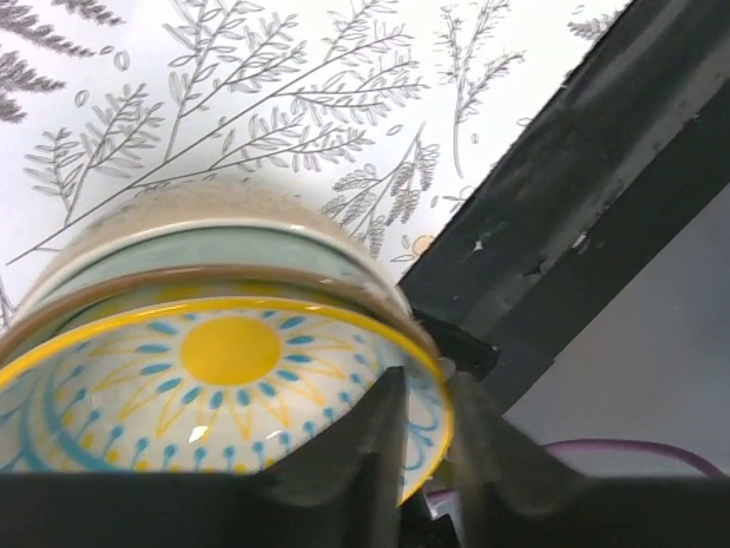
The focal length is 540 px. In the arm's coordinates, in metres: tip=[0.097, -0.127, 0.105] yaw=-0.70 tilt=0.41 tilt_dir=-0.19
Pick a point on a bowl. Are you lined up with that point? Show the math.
Bowl: at (208, 385)
Where the gripper would land: (347, 222)
Gap right in the image ≈ -0.062 m
Gap up in the image ≈ -0.023 m
Image right, in the arm's axes = (cos(yaw), sin(yaw)) = (cos(-0.70), sin(-0.70)) = (0.765, -0.644)
Image up, in the arm's axes = (-sin(yaw), cos(yaw)) = (0.644, 0.765)
Move = gap right × image right + gap up × image up = -0.062 × (0.765, -0.644) + (-0.023) × (0.644, 0.765) = (-0.062, 0.022) m
Goal = tip + move = (0.097, -0.127) + (-0.062, 0.022) = (0.035, -0.105) m
Distance to move = √((-0.062)² + 0.022²) = 0.066 m
Lined up (within 0.02 m)? 0.066 ≥ 0.02, so no
